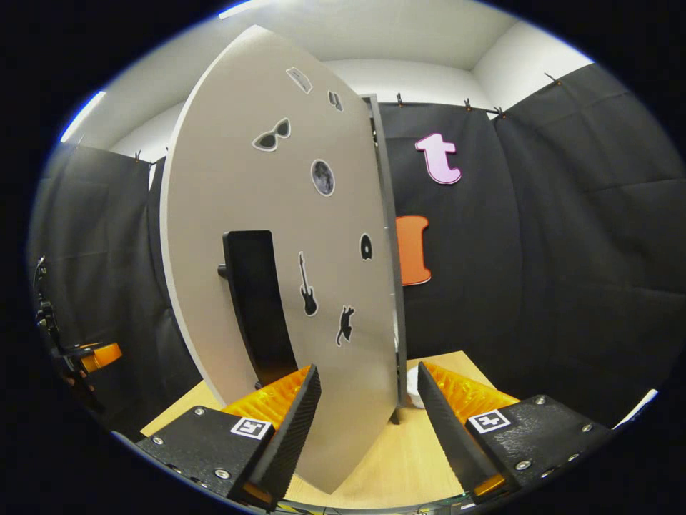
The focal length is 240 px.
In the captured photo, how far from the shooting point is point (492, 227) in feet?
2.865

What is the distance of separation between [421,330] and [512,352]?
561mm

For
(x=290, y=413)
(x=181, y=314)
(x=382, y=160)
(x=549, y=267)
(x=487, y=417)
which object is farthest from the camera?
(x=549, y=267)

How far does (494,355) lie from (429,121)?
1376mm

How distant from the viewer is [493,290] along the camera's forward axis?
88.1 cm

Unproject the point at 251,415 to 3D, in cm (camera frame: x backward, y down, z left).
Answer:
(-7.5, 8.0, 4.4)

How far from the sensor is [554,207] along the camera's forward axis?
624 millimetres

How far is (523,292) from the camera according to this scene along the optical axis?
837 millimetres

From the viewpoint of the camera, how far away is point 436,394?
0.091m

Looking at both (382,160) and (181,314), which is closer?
(181,314)

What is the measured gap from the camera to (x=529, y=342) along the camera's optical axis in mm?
758

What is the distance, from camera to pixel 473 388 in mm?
84

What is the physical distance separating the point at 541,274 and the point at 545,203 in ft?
1.172

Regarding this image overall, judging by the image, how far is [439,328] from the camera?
0.949 metres

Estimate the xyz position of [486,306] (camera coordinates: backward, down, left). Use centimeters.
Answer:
(-89.2, 25.6, -65.9)

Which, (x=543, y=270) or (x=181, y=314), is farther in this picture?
(x=543, y=270)

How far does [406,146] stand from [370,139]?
0.634m

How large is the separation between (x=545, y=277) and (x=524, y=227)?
0.940 ft

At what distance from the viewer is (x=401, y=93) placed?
0.901 meters

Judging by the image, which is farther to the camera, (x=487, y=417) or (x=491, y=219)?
(x=491, y=219)

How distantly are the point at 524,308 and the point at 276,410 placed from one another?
3.851 feet

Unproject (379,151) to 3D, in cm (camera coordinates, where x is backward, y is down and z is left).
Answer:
(-41.1, -24.1, -6.8)

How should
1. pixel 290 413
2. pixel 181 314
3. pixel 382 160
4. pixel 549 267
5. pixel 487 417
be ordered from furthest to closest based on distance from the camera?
pixel 549 267, pixel 382 160, pixel 181 314, pixel 290 413, pixel 487 417
